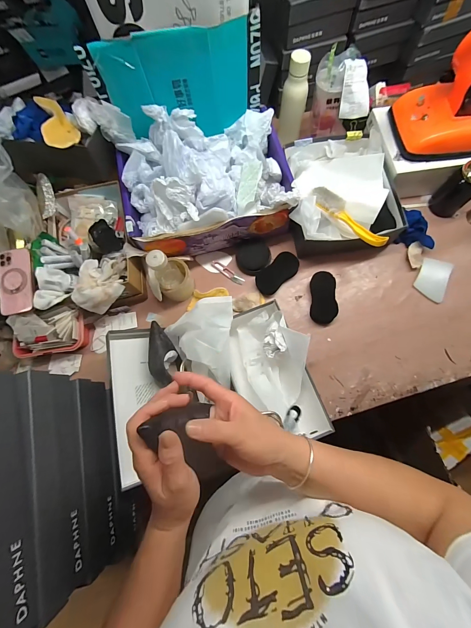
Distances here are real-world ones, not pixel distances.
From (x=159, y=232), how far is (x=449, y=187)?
0.747m

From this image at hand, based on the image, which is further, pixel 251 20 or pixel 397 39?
pixel 397 39

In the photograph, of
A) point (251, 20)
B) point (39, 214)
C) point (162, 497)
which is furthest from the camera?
point (39, 214)

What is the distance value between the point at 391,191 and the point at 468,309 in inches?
14.09

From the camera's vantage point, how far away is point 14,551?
0.324m

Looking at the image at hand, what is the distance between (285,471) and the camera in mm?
303

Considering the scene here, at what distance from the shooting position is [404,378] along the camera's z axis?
2.042 ft

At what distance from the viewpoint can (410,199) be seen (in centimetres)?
73.8

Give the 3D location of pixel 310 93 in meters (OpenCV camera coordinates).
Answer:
(0.204, -0.599, 0.690)

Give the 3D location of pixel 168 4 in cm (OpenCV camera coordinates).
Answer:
(-11.8, -54.7, 45.2)

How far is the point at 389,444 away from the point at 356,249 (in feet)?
2.712

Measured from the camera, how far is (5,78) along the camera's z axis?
1867 millimetres

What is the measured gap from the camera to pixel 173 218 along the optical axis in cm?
62.1

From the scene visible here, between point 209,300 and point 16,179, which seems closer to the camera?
point 209,300

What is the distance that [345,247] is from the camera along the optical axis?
0.729 metres

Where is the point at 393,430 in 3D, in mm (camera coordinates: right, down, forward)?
(632, 460, 1058)

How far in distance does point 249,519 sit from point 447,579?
0.203 m

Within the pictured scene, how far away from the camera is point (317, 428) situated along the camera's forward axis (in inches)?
22.92

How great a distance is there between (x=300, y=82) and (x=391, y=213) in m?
0.403

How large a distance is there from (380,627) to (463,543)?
0.377 feet

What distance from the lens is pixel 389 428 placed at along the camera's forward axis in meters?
1.070

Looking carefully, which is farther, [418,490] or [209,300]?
[209,300]

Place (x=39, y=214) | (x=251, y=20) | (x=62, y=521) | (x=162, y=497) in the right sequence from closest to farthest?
(x=162, y=497) → (x=62, y=521) → (x=251, y=20) → (x=39, y=214)
